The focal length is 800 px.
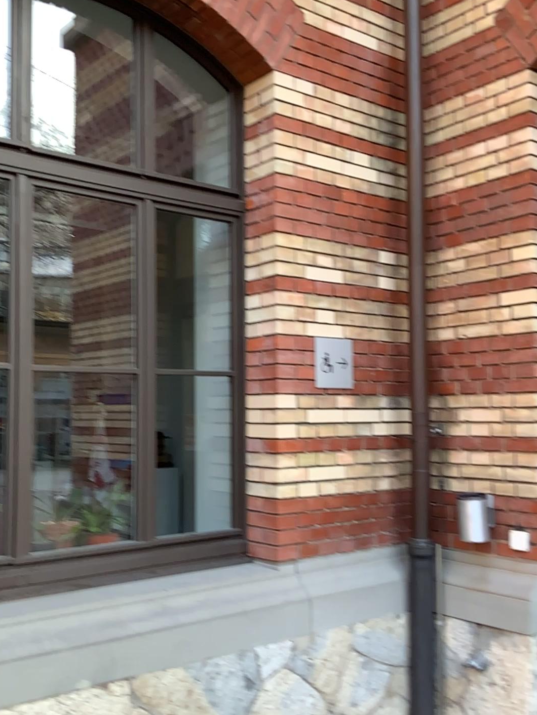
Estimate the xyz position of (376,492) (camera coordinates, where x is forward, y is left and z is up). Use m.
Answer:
(4.18, -0.56, -0.71)

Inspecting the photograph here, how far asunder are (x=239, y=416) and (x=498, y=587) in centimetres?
146

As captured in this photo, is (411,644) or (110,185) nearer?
(110,185)

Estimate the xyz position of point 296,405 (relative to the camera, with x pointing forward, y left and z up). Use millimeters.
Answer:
(3865, -137, -232)

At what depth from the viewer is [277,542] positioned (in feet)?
12.4

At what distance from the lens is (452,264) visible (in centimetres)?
415

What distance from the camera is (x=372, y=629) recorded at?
3.97 m

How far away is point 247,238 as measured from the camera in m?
3.77

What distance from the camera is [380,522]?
4176 mm

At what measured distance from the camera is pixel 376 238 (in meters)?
4.28

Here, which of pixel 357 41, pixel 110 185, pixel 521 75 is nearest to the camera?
pixel 110 185

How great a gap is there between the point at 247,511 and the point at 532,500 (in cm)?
138

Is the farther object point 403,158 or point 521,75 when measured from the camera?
point 403,158

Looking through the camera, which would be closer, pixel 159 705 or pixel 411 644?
pixel 159 705

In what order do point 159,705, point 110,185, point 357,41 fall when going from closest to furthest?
point 159,705
point 110,185
point 357,41

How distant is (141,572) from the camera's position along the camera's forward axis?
349 centimetres

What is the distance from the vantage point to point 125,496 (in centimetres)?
358

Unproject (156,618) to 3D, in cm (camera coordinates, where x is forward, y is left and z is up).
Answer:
(320, 45, -104)

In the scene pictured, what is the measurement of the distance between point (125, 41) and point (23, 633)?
2779 millimetres

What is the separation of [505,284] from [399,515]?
1.32 m

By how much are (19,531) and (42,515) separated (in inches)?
11.8

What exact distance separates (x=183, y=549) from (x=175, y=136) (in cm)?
213

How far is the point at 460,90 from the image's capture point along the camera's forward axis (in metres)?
4.14
